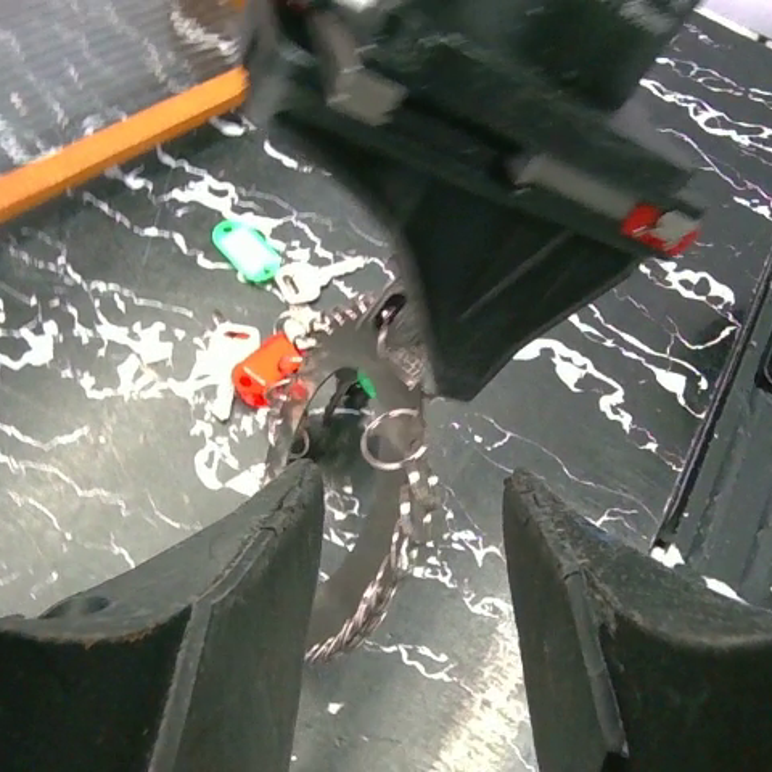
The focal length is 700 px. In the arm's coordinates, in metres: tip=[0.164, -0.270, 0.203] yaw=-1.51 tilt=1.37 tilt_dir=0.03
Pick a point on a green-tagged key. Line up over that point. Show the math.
Green-tagged key: at (237, 240)
Going straight down, the gripper lands at: (349, 627)
Offset right in the picture ≈ -0.074 m
Offset up in the picture ≈ 0.205 m
Picture right, in the arm's axes = (cos(yaw), sin(yaw)) = (cos(-1.51), sin(-1.51)) = (0.061, -0.998)
Picture up, in the arm's axes = (-sin(yaw), cos(yaw)) = (0.998, 0.061)
Move = offset right × picture right + offset up × picture up = -0.074 × (0.061, -0.998) + 0.205 × (0.998, 0.061) = (0.200, 0.086) m
New position = tip + move = (0.164, -0.270) + (0.200, 0.086) = (0.364, -0.184) m
Length of the move = √(0.200² + 0.086²) = 0.218 m
Already lined up (within 0.02 m)? 0.218 ≥ 0.02, so no
